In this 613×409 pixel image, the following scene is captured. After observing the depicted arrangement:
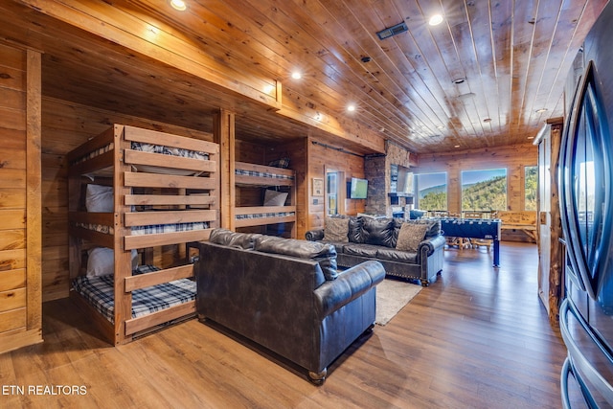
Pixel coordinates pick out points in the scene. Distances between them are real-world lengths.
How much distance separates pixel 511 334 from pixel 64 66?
5035mm

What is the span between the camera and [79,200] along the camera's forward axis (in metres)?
3.68

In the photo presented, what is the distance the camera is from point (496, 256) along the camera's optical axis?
4984 mm

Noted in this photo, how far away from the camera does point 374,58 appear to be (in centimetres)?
304

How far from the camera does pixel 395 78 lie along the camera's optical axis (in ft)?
11.5

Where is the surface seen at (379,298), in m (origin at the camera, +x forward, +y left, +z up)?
(3.42, -0.94, -1.21)

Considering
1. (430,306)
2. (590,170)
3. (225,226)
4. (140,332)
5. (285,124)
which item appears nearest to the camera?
(590,170)

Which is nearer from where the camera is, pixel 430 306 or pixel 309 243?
pixel 309 243

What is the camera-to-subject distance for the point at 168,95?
130 inches

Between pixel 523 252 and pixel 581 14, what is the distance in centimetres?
562

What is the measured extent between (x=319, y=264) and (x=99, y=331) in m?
2.37

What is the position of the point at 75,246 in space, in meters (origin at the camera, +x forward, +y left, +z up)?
(3.63, 3.15, -0.57)

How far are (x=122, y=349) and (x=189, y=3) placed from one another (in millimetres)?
2974

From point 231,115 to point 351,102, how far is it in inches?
75.8

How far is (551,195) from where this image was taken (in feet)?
8.71

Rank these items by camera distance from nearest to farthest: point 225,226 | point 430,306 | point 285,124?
point 430,306, point 225,226, point 285,124

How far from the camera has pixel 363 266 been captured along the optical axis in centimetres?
242

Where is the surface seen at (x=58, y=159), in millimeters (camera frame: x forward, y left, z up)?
(3527, 3282, 597)

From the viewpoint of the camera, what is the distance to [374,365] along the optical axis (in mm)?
2070

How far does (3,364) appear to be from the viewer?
2080 millimetres

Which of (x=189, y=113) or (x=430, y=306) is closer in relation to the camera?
(x=430, y=306)

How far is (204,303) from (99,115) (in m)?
3.12

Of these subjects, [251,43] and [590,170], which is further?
[251,43]
